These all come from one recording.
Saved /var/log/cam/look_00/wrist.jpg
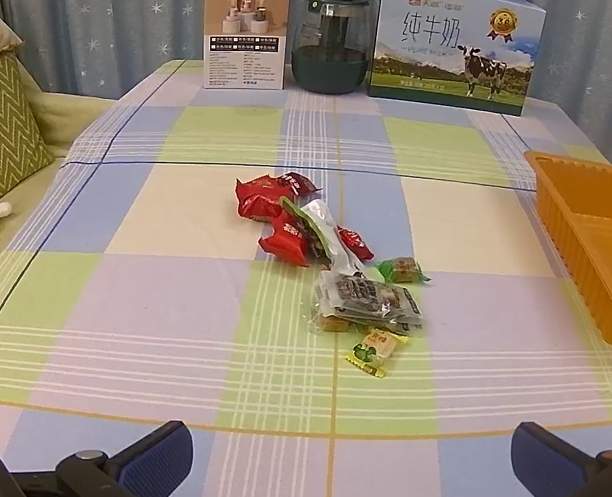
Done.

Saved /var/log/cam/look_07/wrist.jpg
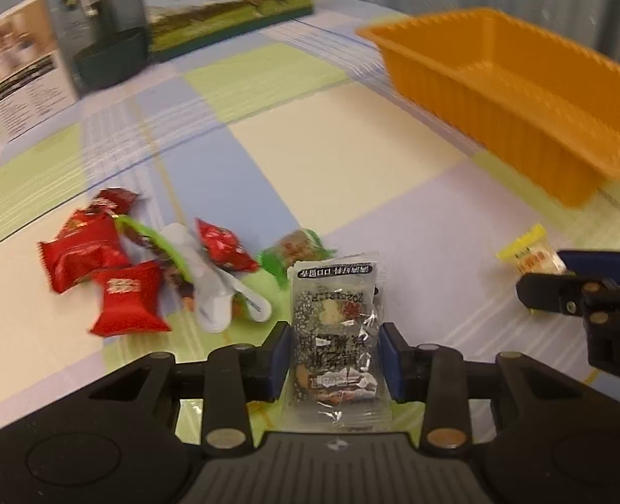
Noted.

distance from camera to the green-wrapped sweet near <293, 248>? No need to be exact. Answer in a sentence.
The depth is 8 in.
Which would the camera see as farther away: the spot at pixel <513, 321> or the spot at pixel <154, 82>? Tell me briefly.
The spot at pixel <154, 82>.
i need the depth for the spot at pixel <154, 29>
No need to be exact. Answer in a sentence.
I'd say 16 in.
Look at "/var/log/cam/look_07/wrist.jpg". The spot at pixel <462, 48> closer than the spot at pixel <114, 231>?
No.
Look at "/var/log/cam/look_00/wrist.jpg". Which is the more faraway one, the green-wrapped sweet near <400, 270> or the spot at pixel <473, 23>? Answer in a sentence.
It's the spot at pixel <473, 23>.
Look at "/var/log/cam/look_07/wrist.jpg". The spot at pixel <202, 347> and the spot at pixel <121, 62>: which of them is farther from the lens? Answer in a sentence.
I'd go with the spot at pixel <121, 62>.
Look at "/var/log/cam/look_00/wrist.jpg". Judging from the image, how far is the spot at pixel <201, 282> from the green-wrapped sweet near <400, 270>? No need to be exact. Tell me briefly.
~6 in
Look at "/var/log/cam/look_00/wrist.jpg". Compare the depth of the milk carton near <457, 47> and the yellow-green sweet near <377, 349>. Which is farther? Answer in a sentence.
The milk carton is further away.
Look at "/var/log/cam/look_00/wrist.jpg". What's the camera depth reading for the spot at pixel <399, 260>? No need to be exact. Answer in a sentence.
I'd estimate 16 in.
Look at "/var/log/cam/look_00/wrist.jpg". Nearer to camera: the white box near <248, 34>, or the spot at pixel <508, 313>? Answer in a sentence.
The spot at pixel <508, 313> is closer to the camera.
